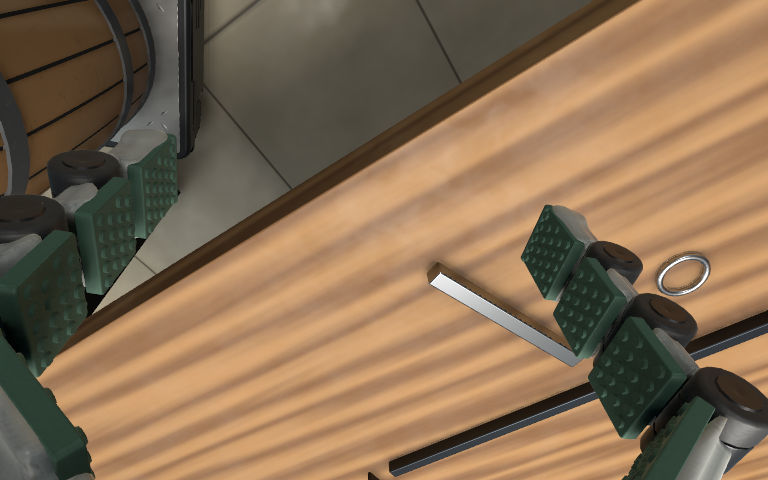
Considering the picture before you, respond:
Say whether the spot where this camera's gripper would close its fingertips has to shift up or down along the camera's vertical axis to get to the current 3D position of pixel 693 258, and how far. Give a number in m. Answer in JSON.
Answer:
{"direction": "down", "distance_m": 0.028}

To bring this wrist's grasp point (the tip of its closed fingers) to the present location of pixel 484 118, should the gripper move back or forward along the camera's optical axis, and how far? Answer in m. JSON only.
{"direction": "forward", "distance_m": 0.170}

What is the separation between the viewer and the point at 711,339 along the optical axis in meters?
0.44

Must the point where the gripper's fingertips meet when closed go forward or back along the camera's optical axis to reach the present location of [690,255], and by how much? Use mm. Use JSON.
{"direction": "forward", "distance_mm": 236}

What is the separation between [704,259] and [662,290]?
4.1 centimetres

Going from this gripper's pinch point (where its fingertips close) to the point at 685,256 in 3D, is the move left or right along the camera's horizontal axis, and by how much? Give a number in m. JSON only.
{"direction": "right", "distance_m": 0.260}

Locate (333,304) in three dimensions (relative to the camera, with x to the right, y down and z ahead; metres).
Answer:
(-0.045, 0.057, 0.406)

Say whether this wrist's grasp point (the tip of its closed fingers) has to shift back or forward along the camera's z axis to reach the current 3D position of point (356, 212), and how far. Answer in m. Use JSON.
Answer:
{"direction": "forward", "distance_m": 0.207}

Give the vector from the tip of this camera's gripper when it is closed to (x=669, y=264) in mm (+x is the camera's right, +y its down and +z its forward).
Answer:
(249, 33, 240)

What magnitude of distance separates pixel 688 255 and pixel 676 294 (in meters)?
0.04

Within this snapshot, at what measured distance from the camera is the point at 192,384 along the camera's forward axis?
17.94 inches

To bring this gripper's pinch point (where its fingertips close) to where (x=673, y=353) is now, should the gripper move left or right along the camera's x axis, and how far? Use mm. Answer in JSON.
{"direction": "right", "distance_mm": 69}

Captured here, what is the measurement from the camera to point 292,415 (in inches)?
19.21

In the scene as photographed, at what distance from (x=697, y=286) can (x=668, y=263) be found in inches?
1.63

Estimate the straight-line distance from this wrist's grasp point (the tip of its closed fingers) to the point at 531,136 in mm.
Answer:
219

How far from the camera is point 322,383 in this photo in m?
0.46

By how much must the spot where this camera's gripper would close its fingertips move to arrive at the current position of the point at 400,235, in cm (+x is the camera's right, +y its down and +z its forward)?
(1.9, 0.9, 22.0)

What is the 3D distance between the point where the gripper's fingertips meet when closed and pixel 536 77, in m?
0.21

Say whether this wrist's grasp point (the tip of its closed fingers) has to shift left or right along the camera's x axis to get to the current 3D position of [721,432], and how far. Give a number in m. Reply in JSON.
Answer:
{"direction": "right", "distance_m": 0.070}

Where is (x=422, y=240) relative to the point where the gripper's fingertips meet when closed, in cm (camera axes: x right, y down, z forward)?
(3.7, 1.3, 22.4)
